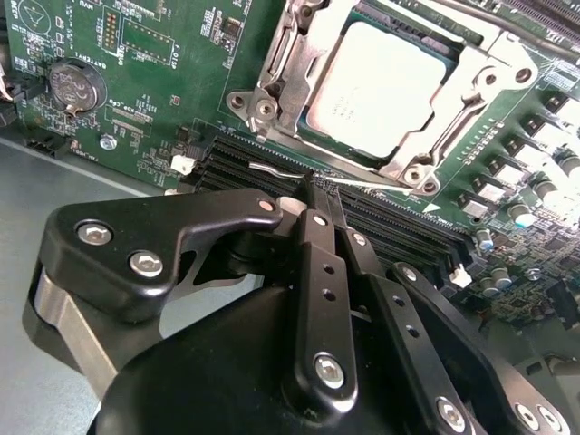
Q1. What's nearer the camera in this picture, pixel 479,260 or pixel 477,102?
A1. Pixel 477,102.

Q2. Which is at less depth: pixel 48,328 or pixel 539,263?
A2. Pixel 48,328.

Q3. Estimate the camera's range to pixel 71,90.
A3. 15.1 cm.

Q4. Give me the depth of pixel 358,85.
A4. 13.2 cm.

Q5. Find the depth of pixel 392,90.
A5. 13.2 cm.

